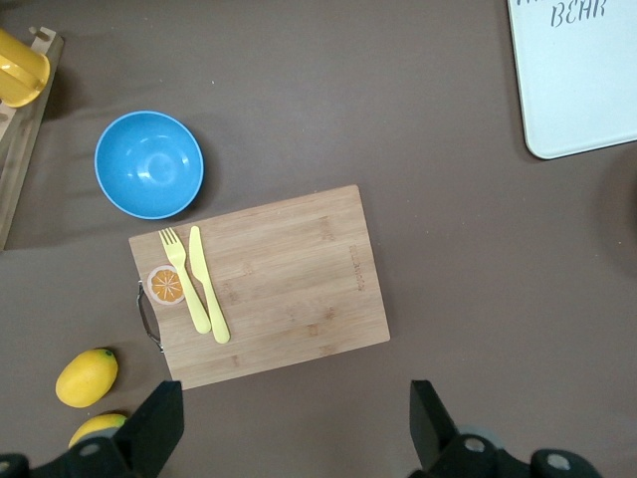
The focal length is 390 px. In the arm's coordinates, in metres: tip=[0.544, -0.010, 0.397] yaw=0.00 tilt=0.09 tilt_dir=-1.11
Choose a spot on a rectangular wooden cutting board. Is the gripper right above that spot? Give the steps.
Rectangular wooden cutting board: pixel (293, 268)
Spot straight below the gripper: (302, 240)
Gap right in the image: about -0.015 m
Gap up in the image: about -0.041 m
Image right, in the arm's axes = (cos(yaw), sin(yaw)) = (cos(0.00), sin(0.00)) = (1.000, 0.000)
Image up, in the arm's axes = (-sin(yaw), cos(yaw)) = (0.000, 1.000)
Move = gap right * image right + gap up * image up = -0.015 * (1.000, 0.000) + (-0.041) * (0.000, 1.000) = (-0.015, -0.041) m
Target = tip + move = (0.544, -0.010) + (-0.015, -0.041) = (0.529, -0.051) m
Length of the move = sqrt((-0.015)^2 + (-0.041)^2) = 0.044 m
Lined up (within 0.02 m)? 0.044 >= 0.02, so no
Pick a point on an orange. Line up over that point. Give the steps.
Orange: pixel (164, 289)
Spot straight below the gripper: (302, 240)
Gap right in the image: about -0.198 m
Gap up in the image: about -0.064 m
Image right, in the arm's axes = (cos(yaw), sin(yaw)) = (cos(0.00), sin(0.00)) = (1.000, 0.000)
Image up, in the arm's axes = (-sin(yaw), cos(yaw)) = (0.000, 1.000)
Move = gap right * image right + gap up * image up = -0.198 * (1.000, 0.000) + (-0.064) * (0.000, 1.000) = (-0.198, -0.064) m
Target = tip + move = (0.544, -0.010) + (-0.198, -0.064) = (0.346, -0.074) m
Length of the move = sqrt((-0.198)^2 + (-0.064)^2) = 0.208 m
Already lined up (within 0.02 m)? 0.208 >= 0.02, so no
